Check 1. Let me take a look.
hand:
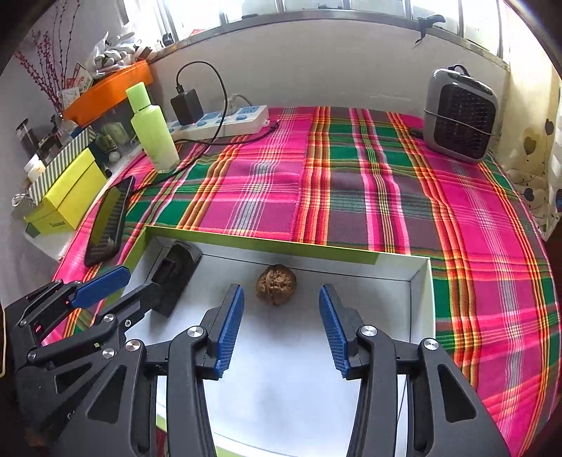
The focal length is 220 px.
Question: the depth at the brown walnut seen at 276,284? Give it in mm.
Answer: around 141 millimeters

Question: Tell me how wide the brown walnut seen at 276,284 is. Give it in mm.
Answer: around 27 millimeters

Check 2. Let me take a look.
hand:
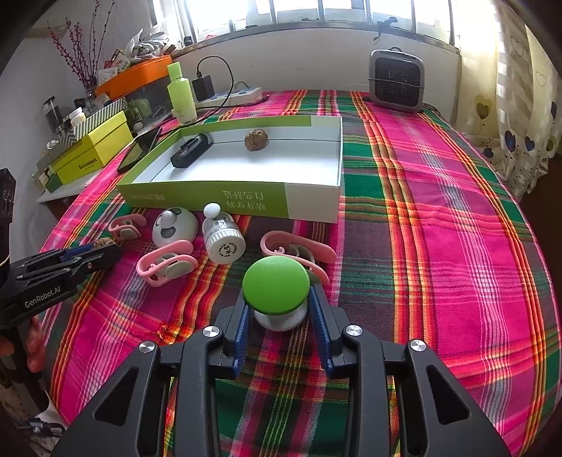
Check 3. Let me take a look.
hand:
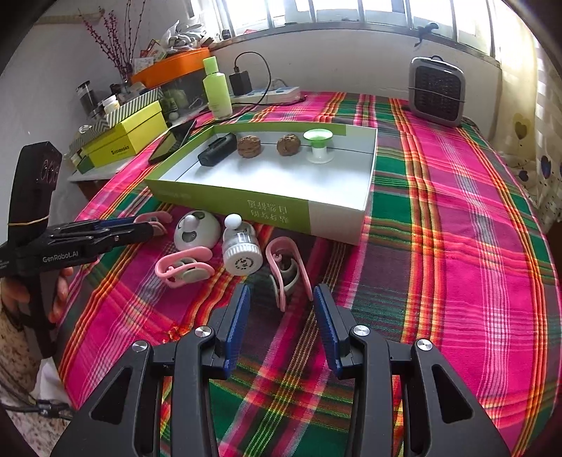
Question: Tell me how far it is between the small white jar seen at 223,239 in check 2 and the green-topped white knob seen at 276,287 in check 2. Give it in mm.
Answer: around 53 millimeters

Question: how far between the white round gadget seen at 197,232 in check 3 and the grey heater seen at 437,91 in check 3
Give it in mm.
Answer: around 455 millimeters

